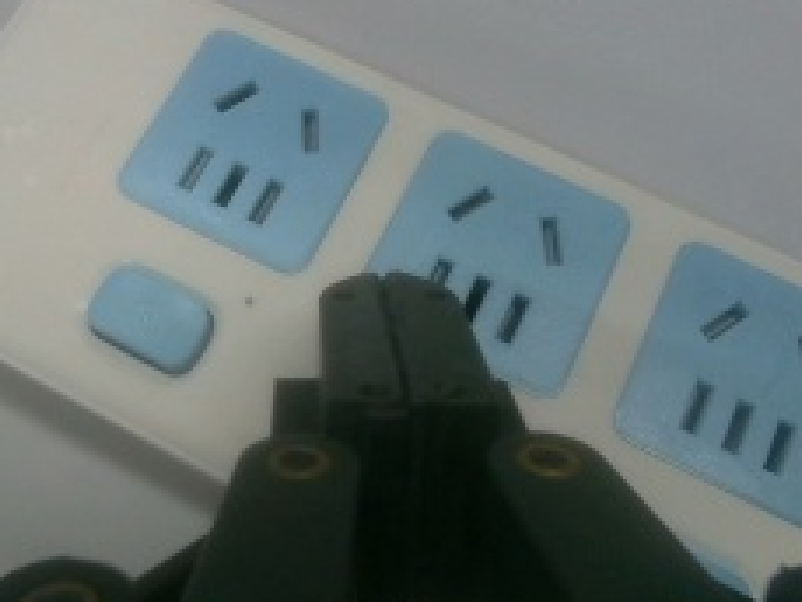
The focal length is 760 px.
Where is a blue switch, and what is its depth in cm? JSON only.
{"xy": [152, 320], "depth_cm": 11.3}
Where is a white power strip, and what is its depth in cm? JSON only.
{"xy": [278, 344], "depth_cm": 11.3}
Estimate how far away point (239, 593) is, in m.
0.055
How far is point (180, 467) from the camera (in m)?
0.137
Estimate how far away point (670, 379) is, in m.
0.111
